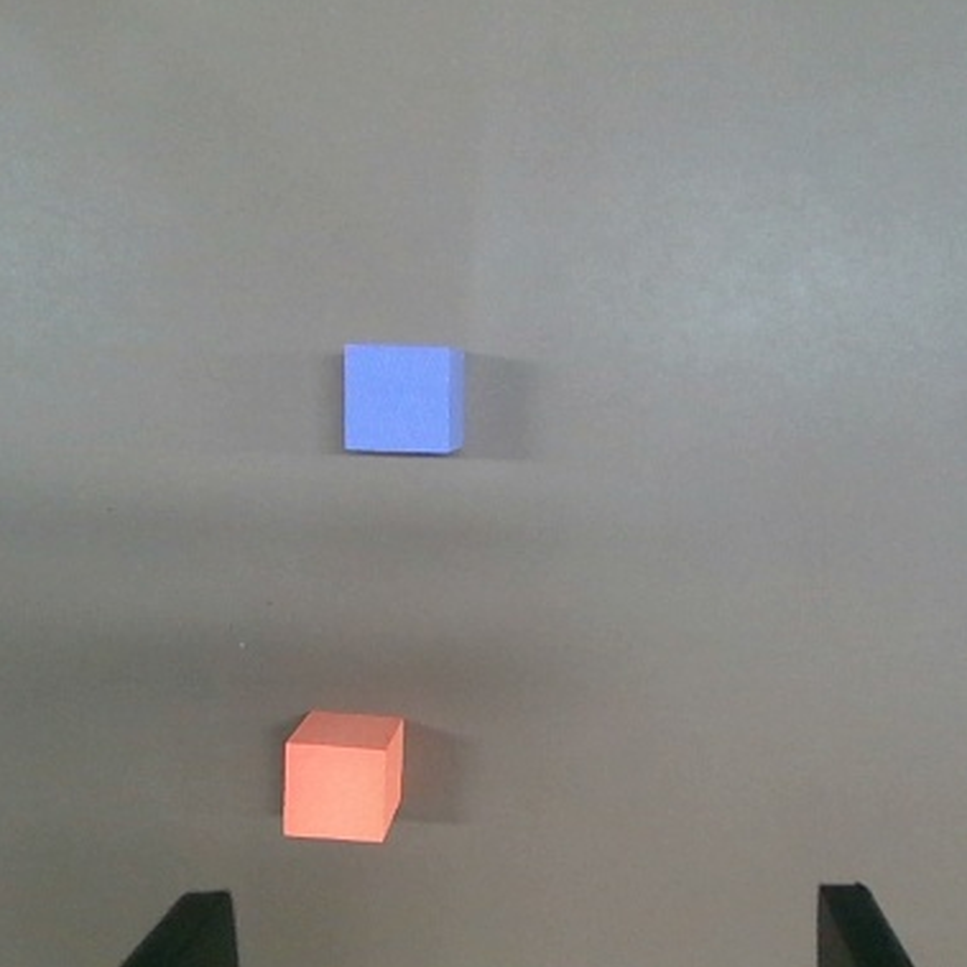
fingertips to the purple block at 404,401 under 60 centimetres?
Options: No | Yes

Yes

